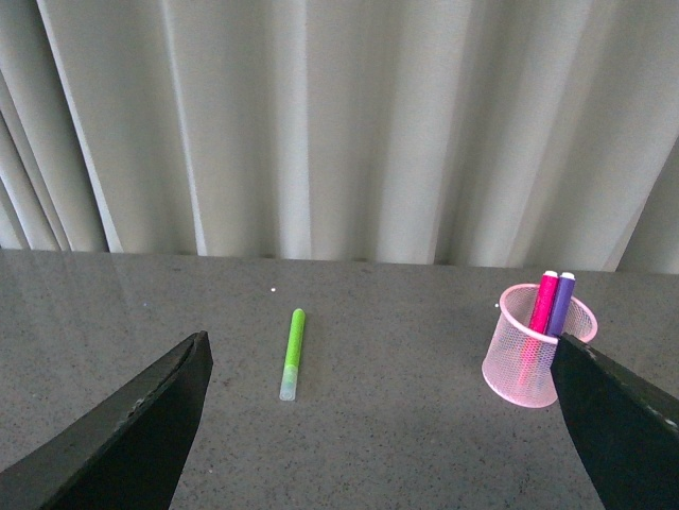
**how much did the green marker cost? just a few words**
can't tell from the photo

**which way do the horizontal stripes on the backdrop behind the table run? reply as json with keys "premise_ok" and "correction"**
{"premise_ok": false, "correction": "the backdrop has no horizontal stripes, it's a plain pale curtain with vertical folds"}

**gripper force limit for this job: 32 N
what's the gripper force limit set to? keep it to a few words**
32 N

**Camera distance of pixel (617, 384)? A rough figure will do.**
0.08 m

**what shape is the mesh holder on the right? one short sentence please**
it's a round, open-topped cup shape.

